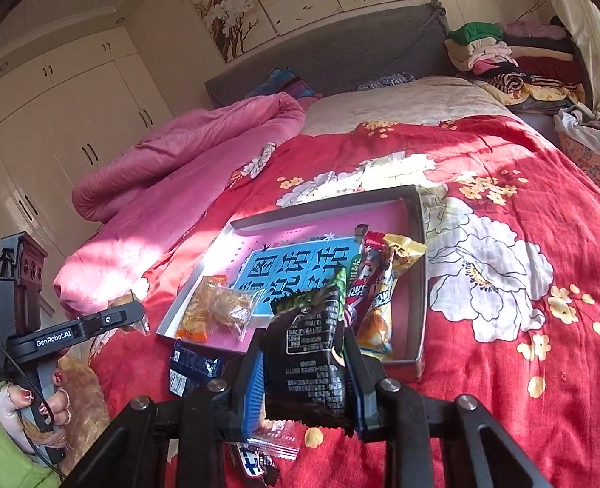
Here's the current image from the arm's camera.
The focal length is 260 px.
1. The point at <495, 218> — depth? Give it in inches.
That's 9.0 in.
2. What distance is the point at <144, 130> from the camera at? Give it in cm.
It's roughly 222.5 cm from the lens.
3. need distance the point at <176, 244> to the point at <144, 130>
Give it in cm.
The distance is about 250.2 cm.
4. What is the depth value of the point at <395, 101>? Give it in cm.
That's 92.0 cm.
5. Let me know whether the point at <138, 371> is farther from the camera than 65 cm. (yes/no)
no
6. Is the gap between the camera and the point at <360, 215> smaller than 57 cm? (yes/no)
yes
